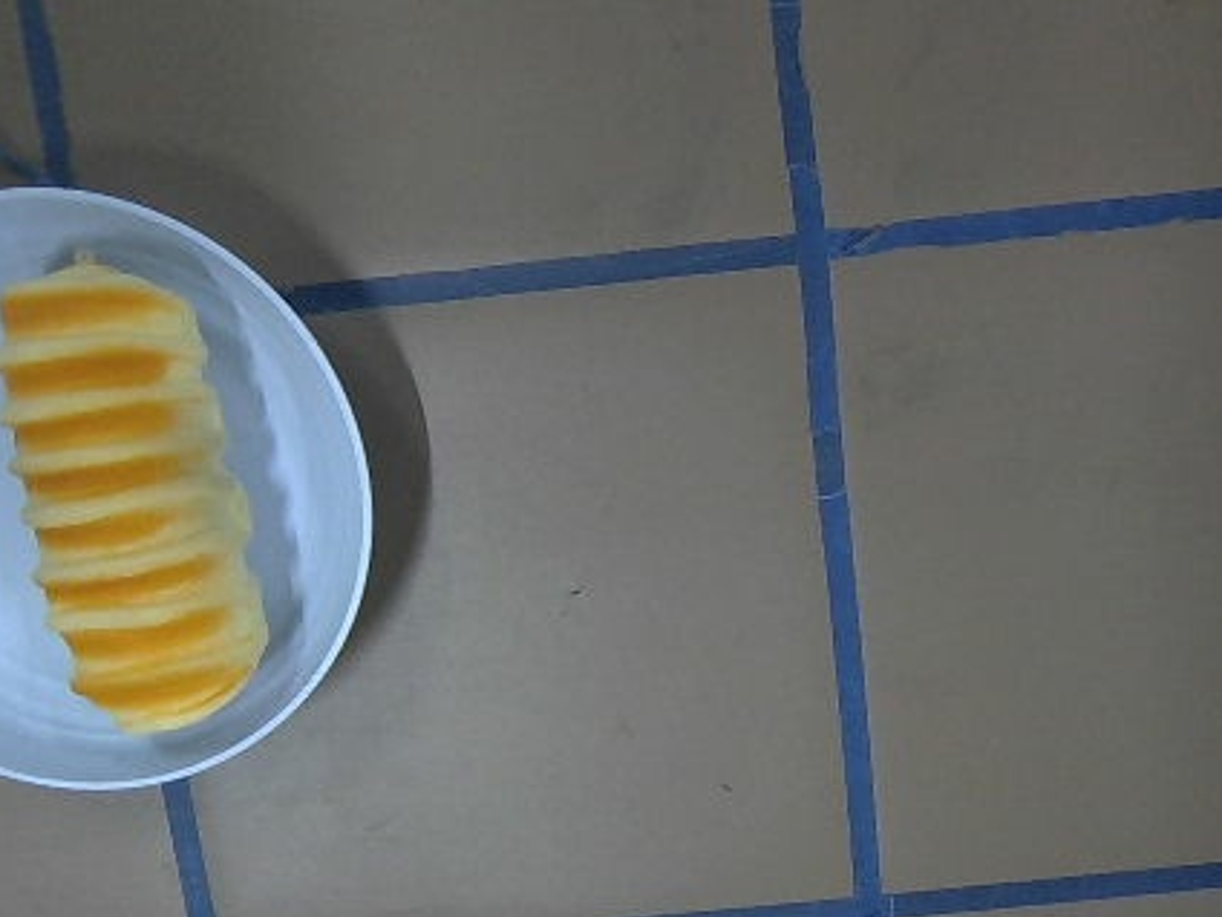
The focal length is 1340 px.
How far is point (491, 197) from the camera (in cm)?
44.6
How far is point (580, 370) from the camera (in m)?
0.46
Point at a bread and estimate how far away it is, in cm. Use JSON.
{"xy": [139, 517], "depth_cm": 42.2}
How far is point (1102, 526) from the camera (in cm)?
46.8
